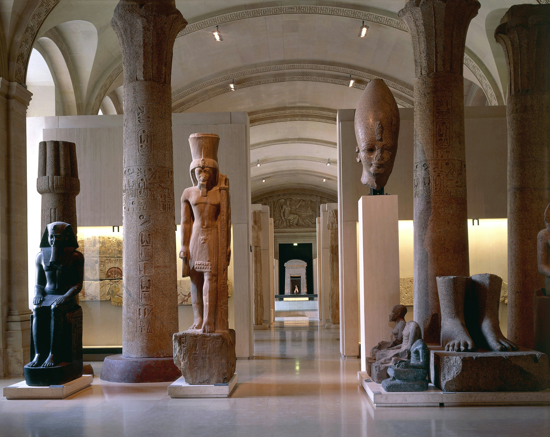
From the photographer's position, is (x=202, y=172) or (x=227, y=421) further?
(x=202, y=172)

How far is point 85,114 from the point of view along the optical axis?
1430 centimetres

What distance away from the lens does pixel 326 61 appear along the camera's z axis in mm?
17094

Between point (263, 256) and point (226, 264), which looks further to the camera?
point (263, 256)

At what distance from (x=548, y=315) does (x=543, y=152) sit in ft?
9.86

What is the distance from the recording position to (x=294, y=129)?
23.7 meters

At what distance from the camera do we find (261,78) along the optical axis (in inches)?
706

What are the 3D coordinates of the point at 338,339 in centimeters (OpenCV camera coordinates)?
(153, 292, 1292)

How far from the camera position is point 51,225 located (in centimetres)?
698

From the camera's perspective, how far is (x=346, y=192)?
32.9ft

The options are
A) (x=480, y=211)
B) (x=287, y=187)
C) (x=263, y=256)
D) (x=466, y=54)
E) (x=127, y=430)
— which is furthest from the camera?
(x=287, y=187)

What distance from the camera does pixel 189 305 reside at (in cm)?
1099

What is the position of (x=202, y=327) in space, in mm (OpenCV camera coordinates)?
(-906, 1371, 6699)

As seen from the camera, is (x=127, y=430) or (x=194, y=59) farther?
(x=194, y=59)

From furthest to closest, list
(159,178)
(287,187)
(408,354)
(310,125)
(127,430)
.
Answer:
(287,187), (310,125), (159,178), (408,354), (127,430)

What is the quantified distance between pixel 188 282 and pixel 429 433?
23.2ft

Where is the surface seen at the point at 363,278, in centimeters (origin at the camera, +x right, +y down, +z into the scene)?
(118, 80, 710)

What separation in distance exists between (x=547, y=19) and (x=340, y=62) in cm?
915

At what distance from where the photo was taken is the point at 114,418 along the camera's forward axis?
555 centimetres

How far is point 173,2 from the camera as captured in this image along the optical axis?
27.0 ft

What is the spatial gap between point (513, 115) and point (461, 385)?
485 centimetres

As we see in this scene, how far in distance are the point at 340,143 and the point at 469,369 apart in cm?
548

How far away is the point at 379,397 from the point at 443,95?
4259mm
